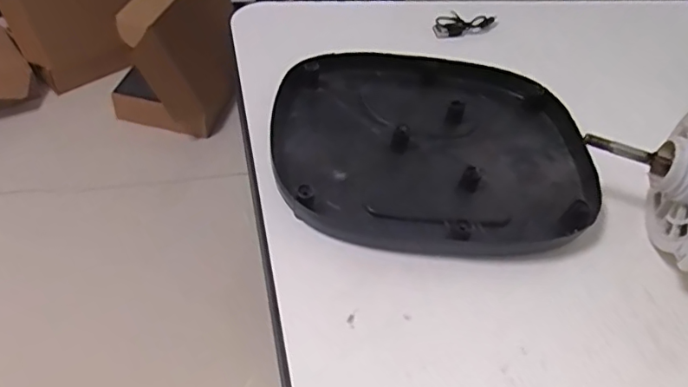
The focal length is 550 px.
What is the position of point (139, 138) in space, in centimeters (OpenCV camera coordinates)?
(-52.0, -14.0, 140.9)

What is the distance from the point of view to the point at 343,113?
1.373 ft

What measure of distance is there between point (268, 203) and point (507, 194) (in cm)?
16.2

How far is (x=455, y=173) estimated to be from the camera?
0.386 m

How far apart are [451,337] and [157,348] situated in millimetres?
1275

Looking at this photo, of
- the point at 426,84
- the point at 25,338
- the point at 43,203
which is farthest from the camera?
the point at 25,338

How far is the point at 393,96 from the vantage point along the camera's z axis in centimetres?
43.7

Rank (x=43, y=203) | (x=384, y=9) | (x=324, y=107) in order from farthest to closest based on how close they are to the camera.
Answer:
(x=43, y=203)
(x=384, y=9)
(x=324, y=107)

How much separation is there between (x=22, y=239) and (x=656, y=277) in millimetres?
1341

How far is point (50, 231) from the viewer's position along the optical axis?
128.9 centimetres

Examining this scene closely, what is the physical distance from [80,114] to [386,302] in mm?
1298

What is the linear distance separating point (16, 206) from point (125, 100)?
0.354 meters

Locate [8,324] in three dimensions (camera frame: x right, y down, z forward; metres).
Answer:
(-0.844, 0.330, 1.389)

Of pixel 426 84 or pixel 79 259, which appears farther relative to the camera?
pixel 79 259

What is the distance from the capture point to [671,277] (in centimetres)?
35.3

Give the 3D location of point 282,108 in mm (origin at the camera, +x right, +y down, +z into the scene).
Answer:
(-46, -64, 413)

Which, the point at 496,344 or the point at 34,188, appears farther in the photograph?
the point at 34,188

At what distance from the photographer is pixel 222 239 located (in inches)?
54.82

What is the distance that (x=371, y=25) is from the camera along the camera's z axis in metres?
0.520

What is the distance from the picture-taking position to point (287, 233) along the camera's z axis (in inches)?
13.43

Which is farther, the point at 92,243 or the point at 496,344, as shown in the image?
the point at 92,243

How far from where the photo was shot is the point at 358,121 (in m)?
0.411

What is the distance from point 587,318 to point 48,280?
4.462 ft
